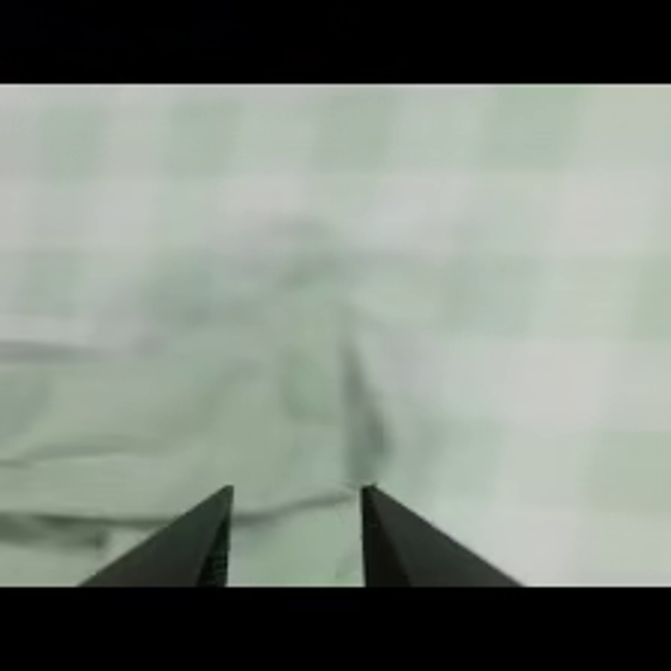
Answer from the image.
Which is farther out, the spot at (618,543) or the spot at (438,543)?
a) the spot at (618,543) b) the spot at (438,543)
a)
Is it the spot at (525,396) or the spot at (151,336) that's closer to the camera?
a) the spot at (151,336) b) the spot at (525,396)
b)
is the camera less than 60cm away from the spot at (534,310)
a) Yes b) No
a)
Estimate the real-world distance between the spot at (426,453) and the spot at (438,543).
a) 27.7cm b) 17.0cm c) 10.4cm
b)
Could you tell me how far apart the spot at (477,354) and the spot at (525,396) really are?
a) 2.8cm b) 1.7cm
a)
